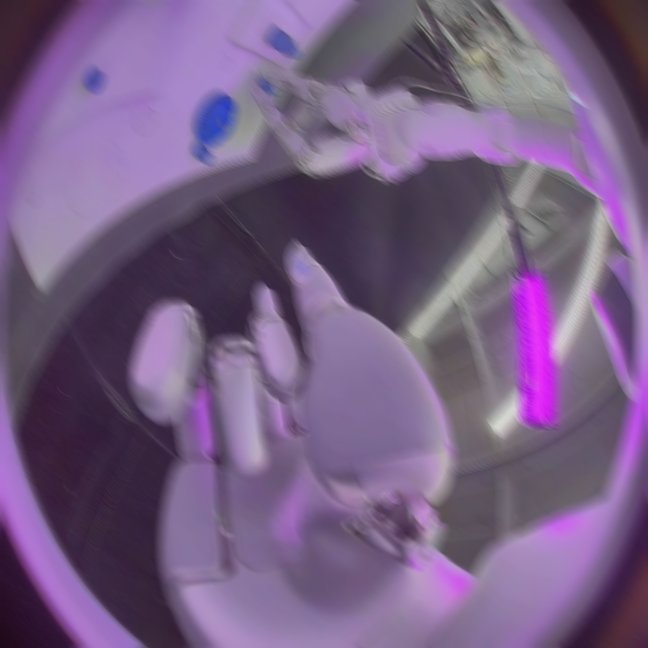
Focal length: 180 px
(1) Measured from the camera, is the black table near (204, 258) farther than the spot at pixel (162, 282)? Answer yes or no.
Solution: yes
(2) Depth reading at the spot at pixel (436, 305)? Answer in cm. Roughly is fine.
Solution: The distance between the lens and the spot at pixel (436, 305) is 221cm.
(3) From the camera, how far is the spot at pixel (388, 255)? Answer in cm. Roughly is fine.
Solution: Relative to the camera, the spot at pixel (388, 255) sits at a depth of 113cm.
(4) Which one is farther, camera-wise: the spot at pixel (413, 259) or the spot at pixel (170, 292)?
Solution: For the spot at pixel (413, 259) versus the spot at pixel (170, 292), the deeper object is the spot at pixel (413, 259).
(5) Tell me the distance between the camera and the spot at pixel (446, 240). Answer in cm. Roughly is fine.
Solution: The z-distance from the camera to the spot at pixel (446, 240) is 108cm.
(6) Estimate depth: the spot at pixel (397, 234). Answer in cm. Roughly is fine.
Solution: From where the picture was taken, the spot at pixel (397, 234) is about 106cm away.
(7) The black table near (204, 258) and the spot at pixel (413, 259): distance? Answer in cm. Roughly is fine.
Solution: The estimated distance from the spot at pixel (413, 259) to the black table near (204, 258) is 128cm.
